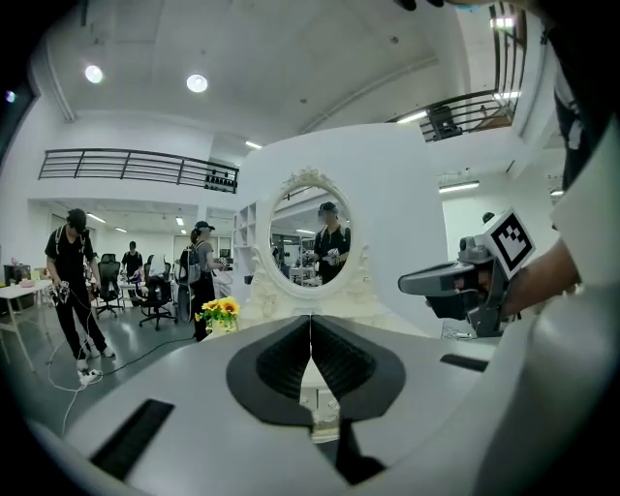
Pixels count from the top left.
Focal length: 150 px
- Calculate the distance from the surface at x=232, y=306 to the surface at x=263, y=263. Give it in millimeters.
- approx. 262 mm
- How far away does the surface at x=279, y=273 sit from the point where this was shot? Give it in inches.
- approx. 28.7 in
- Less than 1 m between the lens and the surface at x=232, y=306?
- yes
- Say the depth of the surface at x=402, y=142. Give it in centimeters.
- approx. 83.9 cm
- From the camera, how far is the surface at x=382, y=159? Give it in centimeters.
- approx. 93.6 cm
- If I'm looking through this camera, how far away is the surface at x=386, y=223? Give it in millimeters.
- approx. 894 mm
